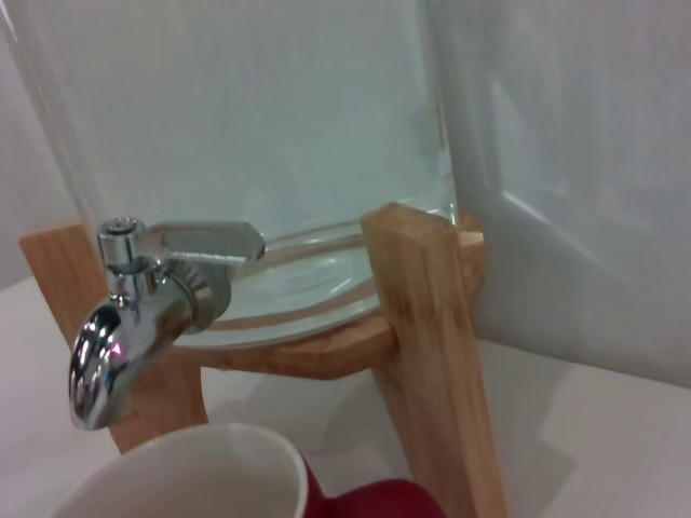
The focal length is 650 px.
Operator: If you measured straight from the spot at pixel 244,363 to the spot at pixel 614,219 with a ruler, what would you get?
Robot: Roughly 189 millimeters in a straight line.
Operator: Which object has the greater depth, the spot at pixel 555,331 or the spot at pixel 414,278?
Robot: The spot at pixel 555,331 is further away.
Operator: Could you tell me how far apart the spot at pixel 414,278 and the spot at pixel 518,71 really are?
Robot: Somewhere around 154 millimeters.
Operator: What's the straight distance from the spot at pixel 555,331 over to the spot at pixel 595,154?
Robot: ~108 millimeters
